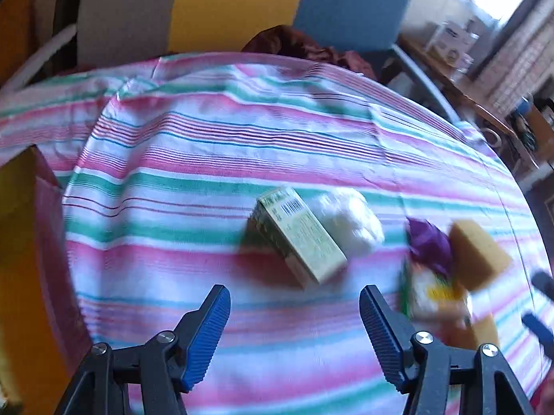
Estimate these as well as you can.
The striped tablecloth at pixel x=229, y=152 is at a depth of 0.22m.
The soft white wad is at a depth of 0.18m.
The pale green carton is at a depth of 0.17m.
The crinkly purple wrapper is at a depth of 0.20m.
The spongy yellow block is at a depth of 0.18m.
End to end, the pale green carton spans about 0.07m.
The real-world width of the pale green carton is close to 0.04m.
